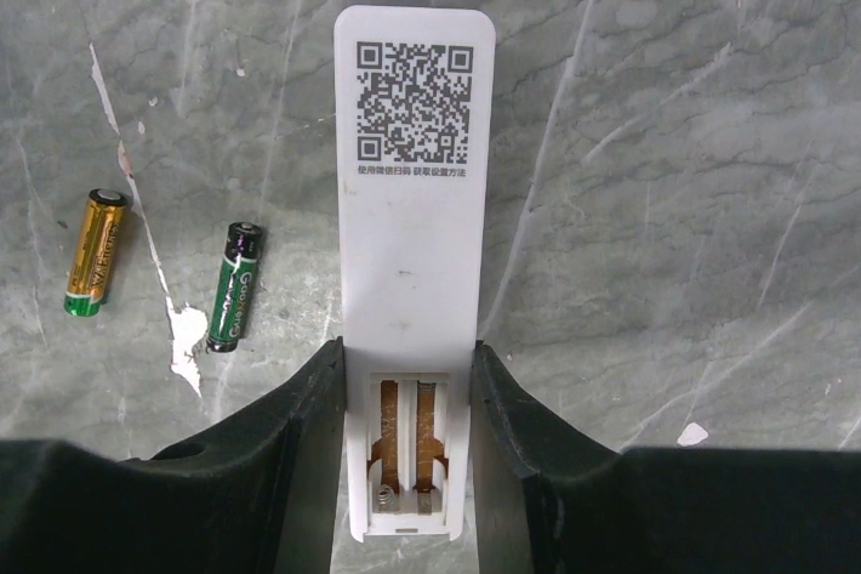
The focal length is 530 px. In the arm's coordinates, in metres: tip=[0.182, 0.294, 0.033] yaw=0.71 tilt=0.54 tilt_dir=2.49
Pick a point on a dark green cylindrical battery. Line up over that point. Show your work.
Dark green cylindrical battery: pixel (245, 239)
Going straight down, the gripper lands at: (411, 354)
Gap right in the image ≈ -0.053 m
Gap up in the image ≈ 0.029 m
Image right, in the arm's axes = (cos(yaw), sin(yaw)) = (cos(0.71), sin(0.71)) = (0.758, 0.652)
Image up, in the arm's axes = (-sin(yaw), cos(yaw)) = (-0.652, 0.758)
Move = gap right · image right + gap up · image up = -0.053 · (0.758, 0.652) + 0.029 · (-0.652, 0.758) = (-0.059, -0.013) m
Goal = tip + move = (0.182, 0.294) + (-0.059, -0.013) = (0.123, 0.281) m
Length of the move = √((-0.059)² + (-0.013)²) = 0.060 m
Lined up already (within 0.02 m)? 0.060 ≥ 0.02, so no
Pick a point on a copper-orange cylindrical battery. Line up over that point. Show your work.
Copper-orange cylindrical battery: pixel (109, 203)
Going straight down, the gripper lands at: (411, 354)
Gap right in the image ≈ -0.094 m
Gap up in the image ≈ 0.040 m
Image right, in the arm's axes = (cos(yaw), sin(yaw)) = (cos(0.71), sin(0.71)) = (0.758, 0.652)
Image up, in the arm's axes = (-sin(yaw), cos(yaw)) = (-0.652, 0.758)
Move = gap right · image right + gap up · image up = -0.094 · (0.758, 0.652) + 0.040 · (-0.652, 0.758) = (-0.097, -0.031) m
Goal = tip + move = (0.182, 0.294) + (-0.097, -0.031) = (0.085, 0.263) m
Length of the move = √((-0.097)² + (-0.031)²) = 0.102 m
Lined up already (within 0.02 m)? 0.102 ≥ 0.02, so no
